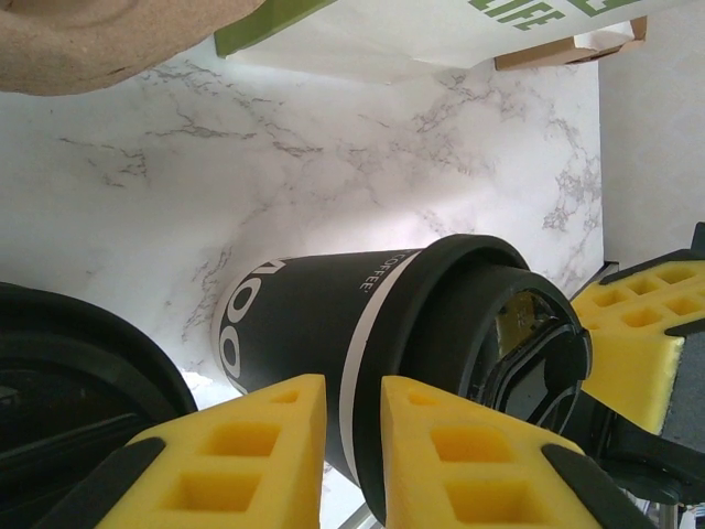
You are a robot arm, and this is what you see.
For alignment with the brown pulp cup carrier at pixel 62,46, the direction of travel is left.
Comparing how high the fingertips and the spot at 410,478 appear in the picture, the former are higher.
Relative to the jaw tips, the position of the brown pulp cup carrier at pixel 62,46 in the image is higher.
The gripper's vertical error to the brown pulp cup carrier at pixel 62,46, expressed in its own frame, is 6.8 cm up.
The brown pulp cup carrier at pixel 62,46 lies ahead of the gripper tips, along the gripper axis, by 2.2 cm.
